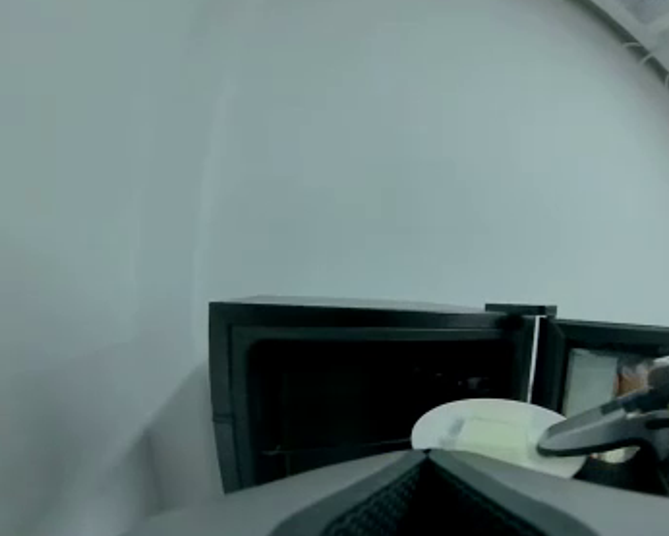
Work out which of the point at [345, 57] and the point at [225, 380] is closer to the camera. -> The point at [225, 380]
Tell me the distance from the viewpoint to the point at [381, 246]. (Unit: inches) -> 30.9 inches
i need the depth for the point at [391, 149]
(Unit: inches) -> 31.5 inches
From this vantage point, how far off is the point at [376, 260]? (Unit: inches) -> 30.8 inches
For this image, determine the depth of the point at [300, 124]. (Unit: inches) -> 30.9 inches
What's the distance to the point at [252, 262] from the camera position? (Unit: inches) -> 29.9 inches
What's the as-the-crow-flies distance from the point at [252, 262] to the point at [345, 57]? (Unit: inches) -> 25.3 inches
